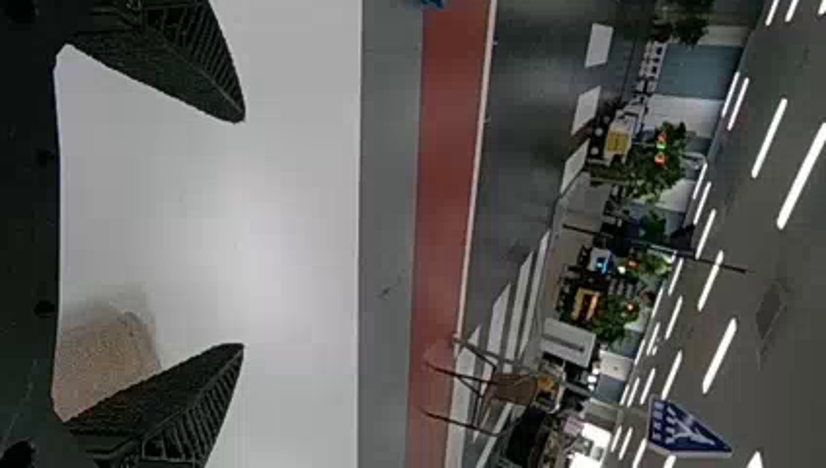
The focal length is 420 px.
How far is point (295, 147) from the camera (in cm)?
38.6
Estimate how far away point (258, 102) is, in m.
0.339
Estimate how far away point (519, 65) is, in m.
3.455
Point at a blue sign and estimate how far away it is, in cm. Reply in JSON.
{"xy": [682, 429], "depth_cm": 279.2}
